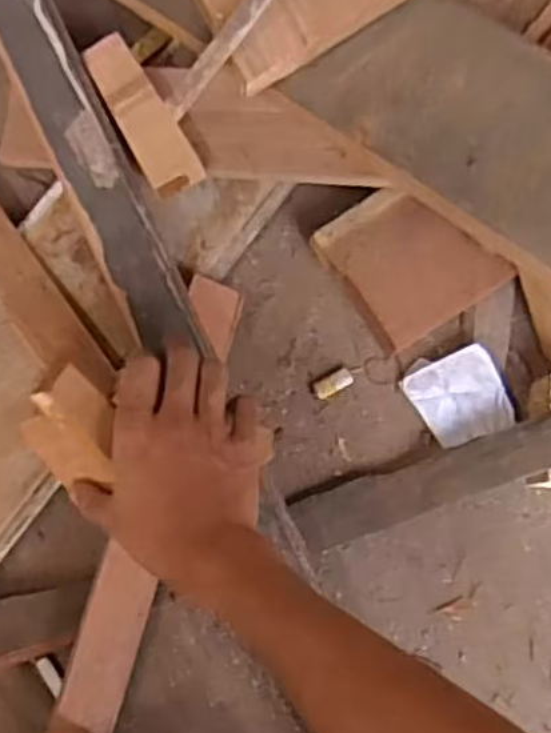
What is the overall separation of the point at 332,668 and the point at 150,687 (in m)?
0.206

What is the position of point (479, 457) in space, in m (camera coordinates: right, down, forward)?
(0.140, 0.066, 0.593)

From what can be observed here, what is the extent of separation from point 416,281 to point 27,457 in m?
0.289

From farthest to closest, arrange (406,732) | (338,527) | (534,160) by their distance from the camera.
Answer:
(338,527)
(534,160)
(406,732)

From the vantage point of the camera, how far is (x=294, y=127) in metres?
0.581

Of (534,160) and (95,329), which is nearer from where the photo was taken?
(534,160)

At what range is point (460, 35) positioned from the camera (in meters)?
0.558

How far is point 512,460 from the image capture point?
1.938 feet

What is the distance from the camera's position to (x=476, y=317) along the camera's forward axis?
2.092 ft

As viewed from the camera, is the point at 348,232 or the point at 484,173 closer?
the point at 484,173

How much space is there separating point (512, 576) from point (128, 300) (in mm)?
327

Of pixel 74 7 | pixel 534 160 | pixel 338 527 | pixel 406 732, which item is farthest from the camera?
pixel 74 7

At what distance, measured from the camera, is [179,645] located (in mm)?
550

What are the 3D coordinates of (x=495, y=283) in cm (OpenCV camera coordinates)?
(15.3, -5.3, 62.6)

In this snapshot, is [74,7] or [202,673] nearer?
[202,673]

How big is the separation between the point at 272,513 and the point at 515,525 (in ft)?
0.616

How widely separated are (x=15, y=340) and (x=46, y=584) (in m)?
0.165

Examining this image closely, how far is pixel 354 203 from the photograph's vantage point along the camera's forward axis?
2.070 ft

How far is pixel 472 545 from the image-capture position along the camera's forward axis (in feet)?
1.955

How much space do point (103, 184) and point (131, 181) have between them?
2.3 centimetres

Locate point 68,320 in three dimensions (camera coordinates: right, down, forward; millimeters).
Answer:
(-139, -28, 572)

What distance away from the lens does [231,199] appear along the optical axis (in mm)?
619

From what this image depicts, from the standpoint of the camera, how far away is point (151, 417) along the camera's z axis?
1.538 feet
